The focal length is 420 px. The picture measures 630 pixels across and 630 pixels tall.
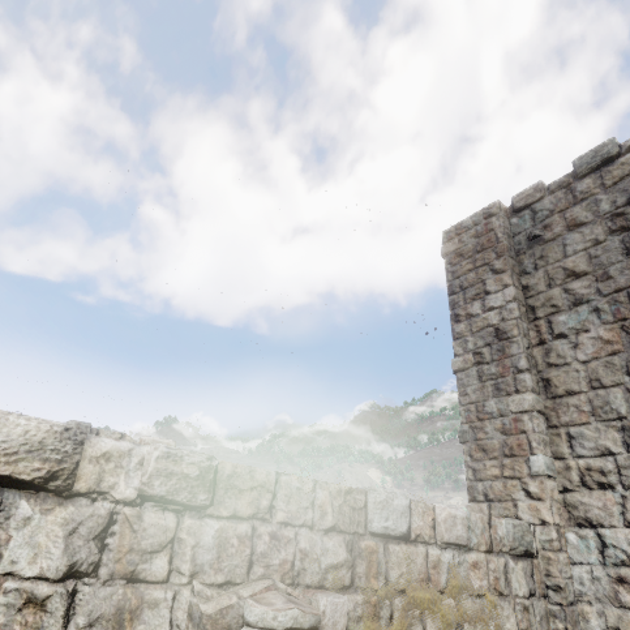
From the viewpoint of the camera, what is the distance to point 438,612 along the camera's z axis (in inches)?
168

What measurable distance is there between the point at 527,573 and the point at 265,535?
14.0ft

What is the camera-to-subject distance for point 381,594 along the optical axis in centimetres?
387

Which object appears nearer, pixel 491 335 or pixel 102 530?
pixel 102 530

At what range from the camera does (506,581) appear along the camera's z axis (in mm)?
5211

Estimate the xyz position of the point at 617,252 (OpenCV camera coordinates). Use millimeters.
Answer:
(4685, -919, 7031)

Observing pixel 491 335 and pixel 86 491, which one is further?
pixel 491 335

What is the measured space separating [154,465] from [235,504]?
77 cm

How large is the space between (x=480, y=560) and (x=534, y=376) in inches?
130

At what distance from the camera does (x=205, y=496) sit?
3.10 metres

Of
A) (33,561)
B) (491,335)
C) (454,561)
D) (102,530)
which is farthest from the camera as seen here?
(491,335)

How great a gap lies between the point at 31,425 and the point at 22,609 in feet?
3.55

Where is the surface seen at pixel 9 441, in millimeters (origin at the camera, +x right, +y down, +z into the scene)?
(-1934, 806, 2432)

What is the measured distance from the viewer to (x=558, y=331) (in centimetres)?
726

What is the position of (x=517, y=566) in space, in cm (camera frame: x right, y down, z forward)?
(265, 336, 546)

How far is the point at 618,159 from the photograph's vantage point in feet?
25.0

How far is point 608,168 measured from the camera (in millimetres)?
7690

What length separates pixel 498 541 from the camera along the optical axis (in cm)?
539

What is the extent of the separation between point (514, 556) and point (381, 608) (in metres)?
2.64

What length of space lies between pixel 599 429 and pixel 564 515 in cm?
136

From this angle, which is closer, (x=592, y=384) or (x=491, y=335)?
(x=592, y=384)

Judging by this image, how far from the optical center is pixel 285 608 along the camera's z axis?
2.75m

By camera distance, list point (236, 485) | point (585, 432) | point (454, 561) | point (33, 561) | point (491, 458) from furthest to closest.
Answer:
point (491, 458) > point (585, 432) > point (454, 561) > point (236, 485) > point (33, 561)
